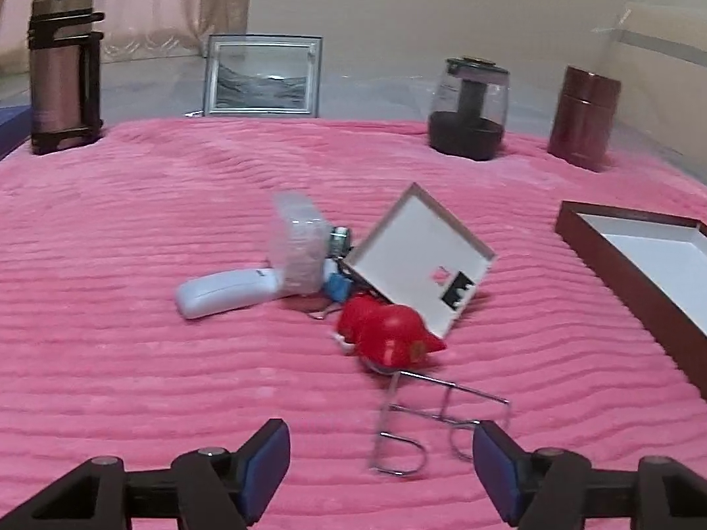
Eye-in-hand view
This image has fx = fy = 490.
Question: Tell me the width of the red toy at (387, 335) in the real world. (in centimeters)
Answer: The real-world width of the red toy at (387, 335) is close to 4.4 centimeters.

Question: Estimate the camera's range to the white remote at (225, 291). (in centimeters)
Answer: From where the picture was taken, the white remote at (225, 291) is about 34.2 centimeters away.

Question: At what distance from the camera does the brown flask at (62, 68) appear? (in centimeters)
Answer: The distance between the lens and the brown flask at (62, 68) is 56.7 centimeters.

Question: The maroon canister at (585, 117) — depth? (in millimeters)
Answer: From where the picture was taken, the maroon canister at (585, 117) is about 781 millimeters away.

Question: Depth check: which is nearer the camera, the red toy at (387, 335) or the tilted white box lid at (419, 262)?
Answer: Checking the red toy at (387, 335) against the tilted white box lid at (419, 262), the one with less depth is the red toy.

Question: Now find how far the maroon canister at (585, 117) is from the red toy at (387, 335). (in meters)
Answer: The distance from the red toy at (387, 335) to the maroon canister at (585, 117) is 0.705 meters.

